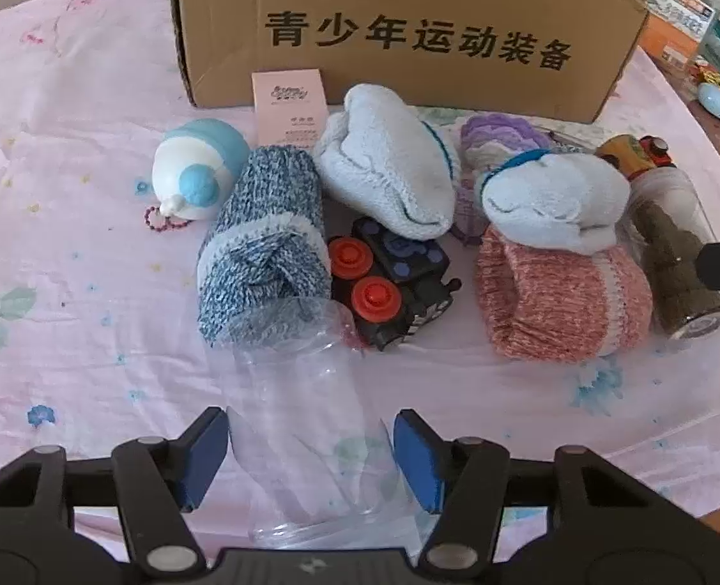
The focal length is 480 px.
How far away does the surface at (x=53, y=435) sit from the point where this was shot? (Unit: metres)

about 0.159 m

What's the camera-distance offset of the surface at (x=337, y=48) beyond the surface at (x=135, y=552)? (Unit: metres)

about 0.188 m

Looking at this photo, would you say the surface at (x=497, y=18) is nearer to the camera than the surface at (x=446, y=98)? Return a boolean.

true

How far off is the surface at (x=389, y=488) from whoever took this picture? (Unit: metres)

about 0.170 m

